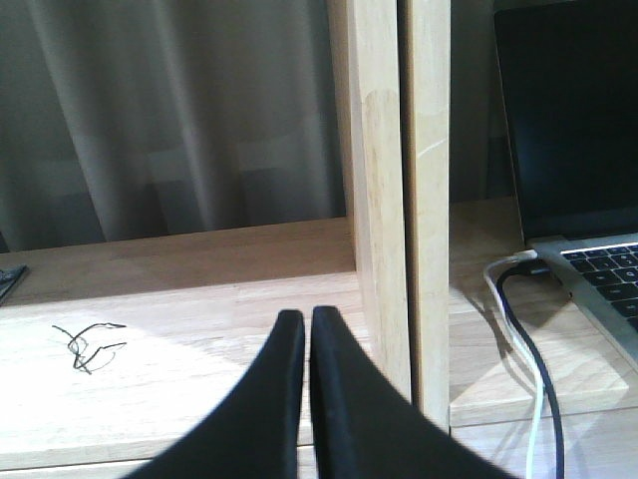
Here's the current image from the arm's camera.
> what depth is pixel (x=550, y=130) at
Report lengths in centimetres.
About 46.6 cm.
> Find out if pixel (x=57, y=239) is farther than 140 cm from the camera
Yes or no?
No.
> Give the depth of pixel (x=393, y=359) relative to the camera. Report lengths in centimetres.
About 28.8 cm.
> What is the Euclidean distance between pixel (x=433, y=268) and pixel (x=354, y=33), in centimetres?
About 12.9 cm.
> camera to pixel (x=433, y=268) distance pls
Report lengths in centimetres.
About 26.9 cm.
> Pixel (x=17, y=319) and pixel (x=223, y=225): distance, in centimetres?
About 26.8 cm.
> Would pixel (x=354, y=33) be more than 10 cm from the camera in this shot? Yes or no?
Yes.
